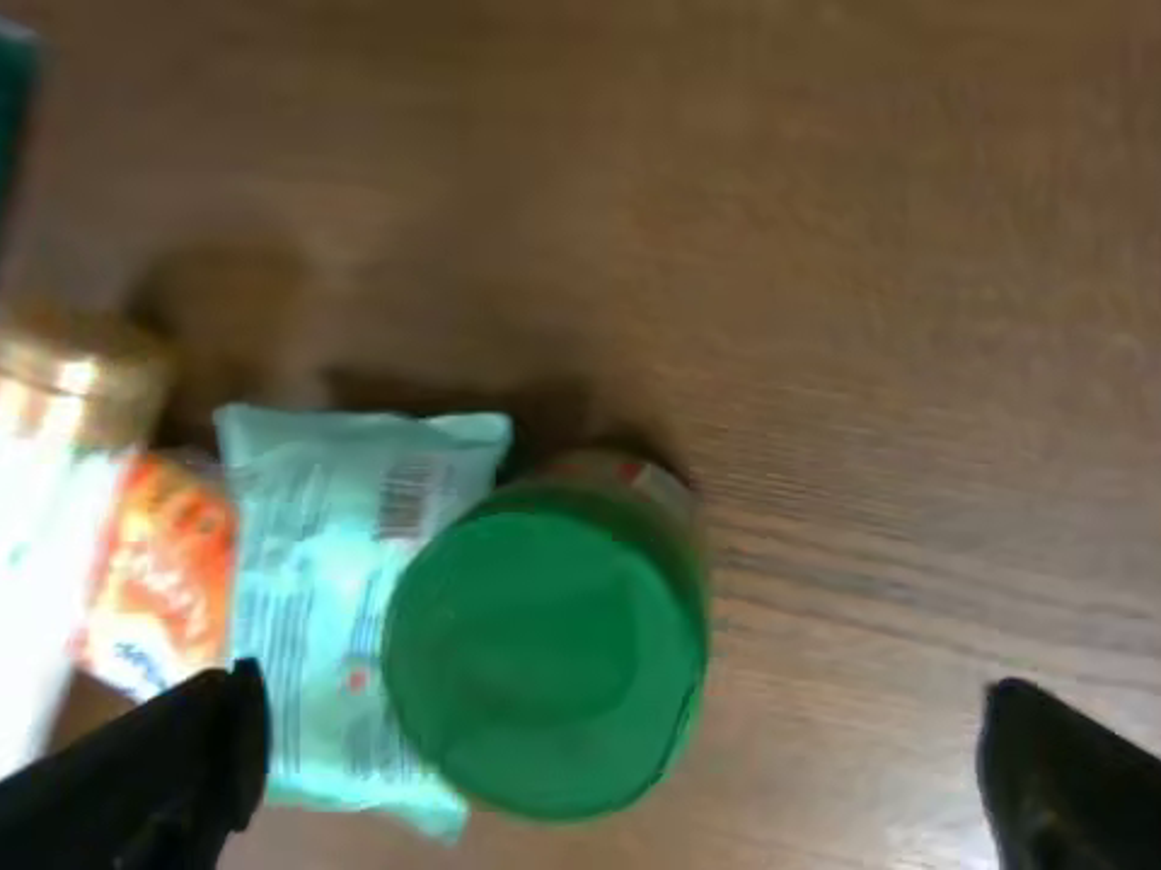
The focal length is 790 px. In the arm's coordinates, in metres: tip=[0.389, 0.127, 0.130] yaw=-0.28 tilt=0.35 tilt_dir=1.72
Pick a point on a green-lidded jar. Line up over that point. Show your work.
Green-lidded jar: at (545, 663)
Going straight down, the gripper lands at: (649, 583)
Gap right in the picture ≈ -0.020 m
Gap up in the picture ≈ -0.017 m
Picture right, in the arm's axes = (cos(yaw), sin(yaw)) = (cos(-0.28), sin(-0.28)) = (0.961, -0.276)
Picture up, in the arm's axes = (-sin(yaw), cos(yaw)) = (0.276, 0.961)
Move = gap right * picture right + gap up * picture up = -0.020 * (0.961, -0.276) + (-0.017) * (0.276, 0.961) = (-0.024, -0.011) m
Goal = tip + move = (0.389, 0.127) + (-0.024, -0.011) = (0.365, 0.116) m
Length of the move = sqrt((-0.024)^2 + (-0.011)^2) = 0.026 m
Already lined up (within 0.02 m)? 0.026 >= 0.02, so no
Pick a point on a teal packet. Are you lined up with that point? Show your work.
Teal packet: at (351, 482)
Going straight down, the gripper lands at: (649, 583)
Gap right in the picture ≈ -0.084 m
Gap up in the picture ≈ 0.008 m
Picture right, in the arm's axes = (cos(yaw), sin(yaw)) = (cos(-0.28), sin(-0.28)) = (0.961, -0.276)
Picture up, in the arm's axes = (-sin(yaw), cos(yaw)) = (0.276, 0.961)
Move = gap right * picture right + gap up * picture up = -0.084 * (0.961, -0.276) + 0.008 * (0.276, 0.961) = (-0.079, 0.031) m
Goal = tip + move = (0.389, 0.127) + (-0.079, 0.031) = (0.310, 0.158) m
Length of the move = sqrt((-0.079)^2 + 0.031^2) = 0.085 m
Lined up (within 0.02 m)? 0.085 >= 0.02, so no
